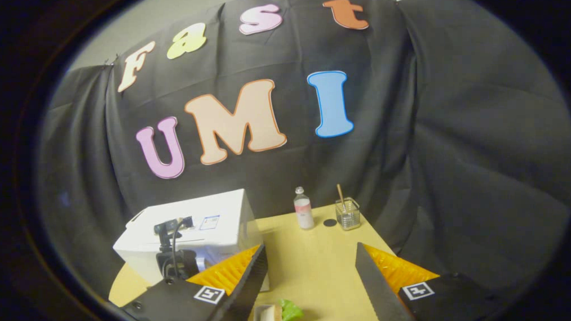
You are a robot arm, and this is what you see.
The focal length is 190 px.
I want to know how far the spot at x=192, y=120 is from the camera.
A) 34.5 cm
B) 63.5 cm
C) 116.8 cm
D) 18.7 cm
B

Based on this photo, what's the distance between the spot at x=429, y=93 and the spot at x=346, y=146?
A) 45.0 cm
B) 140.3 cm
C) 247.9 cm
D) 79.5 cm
A

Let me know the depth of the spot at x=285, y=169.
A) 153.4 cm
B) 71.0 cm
B

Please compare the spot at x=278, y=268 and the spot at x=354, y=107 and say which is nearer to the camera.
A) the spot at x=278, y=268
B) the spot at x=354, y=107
A

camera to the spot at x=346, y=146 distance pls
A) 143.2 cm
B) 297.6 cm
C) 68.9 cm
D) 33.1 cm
C

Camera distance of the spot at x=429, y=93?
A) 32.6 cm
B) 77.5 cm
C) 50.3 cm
C

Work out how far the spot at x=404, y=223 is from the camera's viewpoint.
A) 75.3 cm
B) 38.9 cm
A

